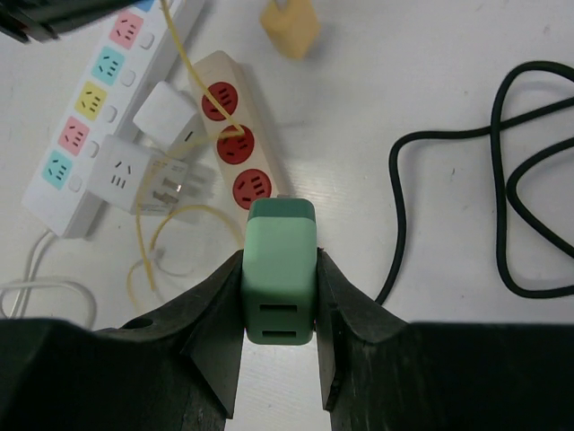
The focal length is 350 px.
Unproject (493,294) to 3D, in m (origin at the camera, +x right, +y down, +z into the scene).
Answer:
(0.160, 0.065, 0.281)

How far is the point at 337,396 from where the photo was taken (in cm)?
4.8

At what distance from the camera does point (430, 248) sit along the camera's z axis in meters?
0.297

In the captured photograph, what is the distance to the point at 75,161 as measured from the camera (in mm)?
375

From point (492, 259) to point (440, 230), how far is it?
1.79 inches

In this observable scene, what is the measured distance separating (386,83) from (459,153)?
88mm

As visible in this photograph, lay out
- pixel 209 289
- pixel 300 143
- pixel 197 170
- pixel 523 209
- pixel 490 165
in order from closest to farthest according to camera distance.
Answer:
pixel 209 289 → pixel 523 209 → pixel 490 165 → pixel 300 143 → pixel 197 170

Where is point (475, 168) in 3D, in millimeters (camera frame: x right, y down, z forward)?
(149, -37, 289)

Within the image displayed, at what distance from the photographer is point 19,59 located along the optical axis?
1.476 ft

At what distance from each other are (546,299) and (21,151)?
0.585 meters

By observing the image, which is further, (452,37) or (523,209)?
(452,37)

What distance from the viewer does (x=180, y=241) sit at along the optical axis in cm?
36.8

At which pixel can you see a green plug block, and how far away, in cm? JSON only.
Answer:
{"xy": [279, 278], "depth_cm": 11.6}

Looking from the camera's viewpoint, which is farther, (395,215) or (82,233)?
(82,233)

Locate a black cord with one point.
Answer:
[512,188]

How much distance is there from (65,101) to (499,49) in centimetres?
46.6

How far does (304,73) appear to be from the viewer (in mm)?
336

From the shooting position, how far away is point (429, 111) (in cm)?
30.1

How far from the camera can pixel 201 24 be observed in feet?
1.218
